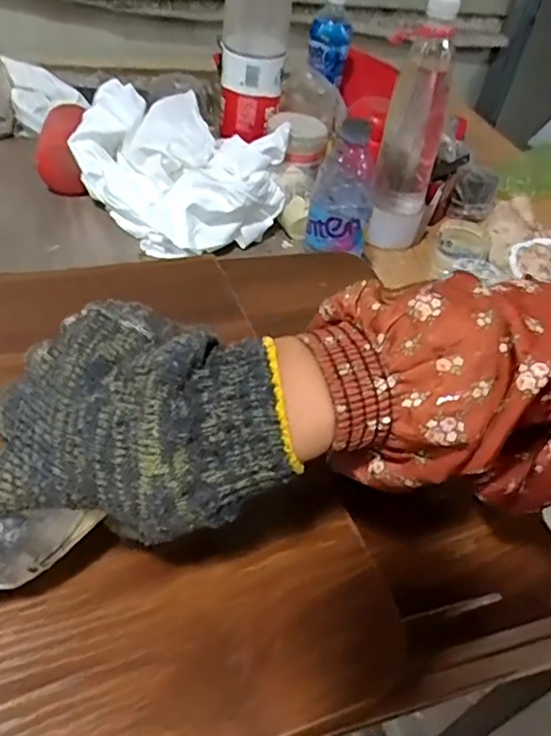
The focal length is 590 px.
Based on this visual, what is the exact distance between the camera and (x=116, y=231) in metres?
0.715

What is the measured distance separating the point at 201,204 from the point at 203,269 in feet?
0.829

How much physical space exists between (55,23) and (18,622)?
1106mm

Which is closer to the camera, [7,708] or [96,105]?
[7,708]

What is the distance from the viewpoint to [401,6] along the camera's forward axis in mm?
1063

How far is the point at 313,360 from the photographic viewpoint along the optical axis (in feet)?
0.795

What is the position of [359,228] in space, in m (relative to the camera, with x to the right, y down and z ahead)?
(0.089, -0.149, 0.626)

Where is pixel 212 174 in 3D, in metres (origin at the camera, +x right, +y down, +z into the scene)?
(-0.075, -0.232, 0.701)

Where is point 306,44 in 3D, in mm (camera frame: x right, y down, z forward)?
(46, -482, 874)

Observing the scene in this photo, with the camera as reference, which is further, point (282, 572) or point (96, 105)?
point (96, 105)

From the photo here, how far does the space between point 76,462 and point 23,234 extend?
52.7 centimetres

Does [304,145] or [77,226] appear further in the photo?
[304,145]

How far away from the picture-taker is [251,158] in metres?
0.705

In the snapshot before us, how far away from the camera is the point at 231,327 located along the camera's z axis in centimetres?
43.5

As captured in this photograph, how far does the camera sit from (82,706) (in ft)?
0.814

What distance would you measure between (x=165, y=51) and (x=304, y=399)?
3.497ft

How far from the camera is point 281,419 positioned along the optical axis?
0.224 meters

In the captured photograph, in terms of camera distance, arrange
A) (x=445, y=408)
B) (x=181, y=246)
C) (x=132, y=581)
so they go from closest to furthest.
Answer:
(x=445, y=408) < (x=132, y=581) < (x=181, y=246)

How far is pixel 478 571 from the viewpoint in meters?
0.331

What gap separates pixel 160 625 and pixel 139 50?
1.109 meters

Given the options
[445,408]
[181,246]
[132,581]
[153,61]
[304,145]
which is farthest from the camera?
[153,61]

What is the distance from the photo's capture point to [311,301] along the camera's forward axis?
49.5 cm

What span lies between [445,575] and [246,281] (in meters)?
0.279
